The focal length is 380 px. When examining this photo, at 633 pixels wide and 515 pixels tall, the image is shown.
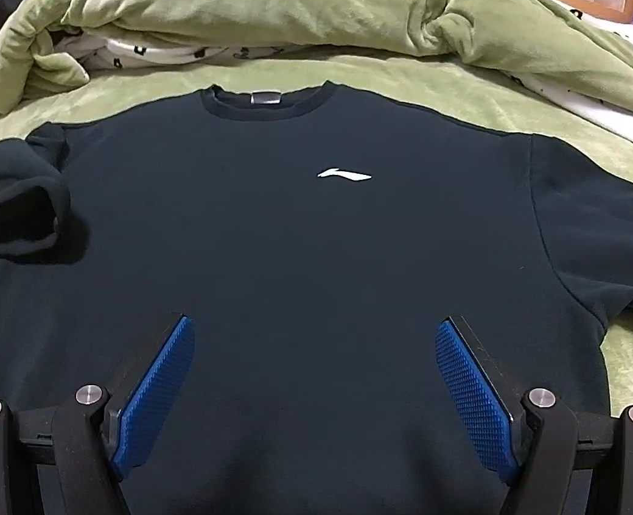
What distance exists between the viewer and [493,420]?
7.4 centimetres

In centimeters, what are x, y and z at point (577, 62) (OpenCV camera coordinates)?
(36.3, -25.7, 37.1)

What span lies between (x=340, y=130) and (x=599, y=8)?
3.616 ft

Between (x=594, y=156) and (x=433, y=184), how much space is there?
0.242 meters

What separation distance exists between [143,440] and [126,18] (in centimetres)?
64.2

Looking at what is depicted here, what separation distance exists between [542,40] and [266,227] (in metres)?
0.462

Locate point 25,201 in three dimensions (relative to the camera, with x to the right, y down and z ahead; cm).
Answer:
(-24.9, -4.1, 24.8)

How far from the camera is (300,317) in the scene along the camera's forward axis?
239 millimetres

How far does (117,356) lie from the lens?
0.724ft

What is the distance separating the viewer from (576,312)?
210mm

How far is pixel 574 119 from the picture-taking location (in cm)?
40.6

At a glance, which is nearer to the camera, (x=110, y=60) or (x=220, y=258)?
(x=220, y=258)

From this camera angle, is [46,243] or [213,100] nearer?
[46,243]

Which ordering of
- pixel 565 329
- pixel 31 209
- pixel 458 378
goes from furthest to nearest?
1. pixel 31 209
2. pixel 565 329
3. pixel 458 378

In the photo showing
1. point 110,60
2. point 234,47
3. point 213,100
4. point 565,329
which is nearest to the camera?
point 565,329

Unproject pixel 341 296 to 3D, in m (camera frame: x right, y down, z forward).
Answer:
(0.016, 0.026, 0.248)

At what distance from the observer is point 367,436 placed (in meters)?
0.188

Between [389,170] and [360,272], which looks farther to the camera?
[389,170]

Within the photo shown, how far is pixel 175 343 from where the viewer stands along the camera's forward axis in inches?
3.96

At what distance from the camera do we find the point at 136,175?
0.343 metres

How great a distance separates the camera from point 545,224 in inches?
10.76

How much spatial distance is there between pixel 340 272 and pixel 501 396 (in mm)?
187

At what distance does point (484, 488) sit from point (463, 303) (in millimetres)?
121
